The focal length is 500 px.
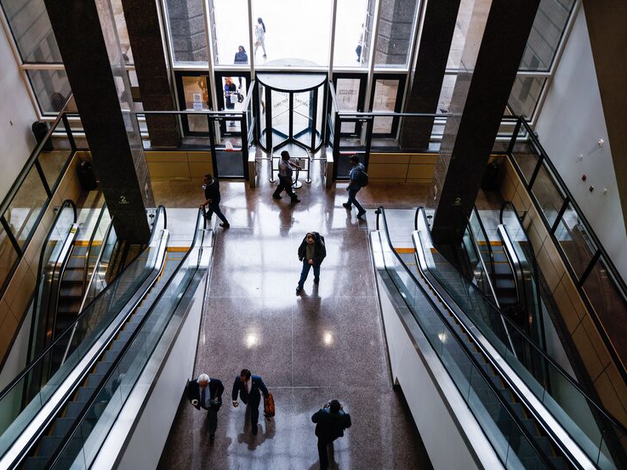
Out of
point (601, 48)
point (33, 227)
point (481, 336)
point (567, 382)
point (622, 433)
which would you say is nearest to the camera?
point (601, 48)

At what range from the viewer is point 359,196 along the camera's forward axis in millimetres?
11299

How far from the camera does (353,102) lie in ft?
41.1

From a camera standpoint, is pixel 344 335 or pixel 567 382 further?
pixel 344 335

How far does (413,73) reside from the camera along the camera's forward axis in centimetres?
1105

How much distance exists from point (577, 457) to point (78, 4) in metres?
7.45

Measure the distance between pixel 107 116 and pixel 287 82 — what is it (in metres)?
5.11

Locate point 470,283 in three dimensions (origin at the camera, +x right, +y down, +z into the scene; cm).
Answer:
(222, 69, 705)

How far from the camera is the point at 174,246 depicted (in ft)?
31.0

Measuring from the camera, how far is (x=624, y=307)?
753cm

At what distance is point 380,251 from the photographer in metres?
8.81

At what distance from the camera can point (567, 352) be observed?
8233 mm

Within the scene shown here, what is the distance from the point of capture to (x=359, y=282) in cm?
882

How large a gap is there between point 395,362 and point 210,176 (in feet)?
15.6

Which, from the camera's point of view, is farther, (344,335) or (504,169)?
(504,169)

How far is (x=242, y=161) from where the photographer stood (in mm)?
11479

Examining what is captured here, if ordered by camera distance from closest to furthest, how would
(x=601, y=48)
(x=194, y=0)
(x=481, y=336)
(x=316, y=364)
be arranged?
(x=601, y=48) → (x=481, y=336) → (x=316, y=364) → (x=194, y=0)

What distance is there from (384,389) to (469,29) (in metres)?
5.34

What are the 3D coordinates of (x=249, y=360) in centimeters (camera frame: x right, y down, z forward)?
(-94, 185, 731)

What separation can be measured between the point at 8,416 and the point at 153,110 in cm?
814

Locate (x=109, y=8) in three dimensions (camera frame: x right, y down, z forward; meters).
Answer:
(-2.85, -3.16, 6.95)

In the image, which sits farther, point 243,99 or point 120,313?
point 243,99

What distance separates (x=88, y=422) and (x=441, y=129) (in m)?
10.4
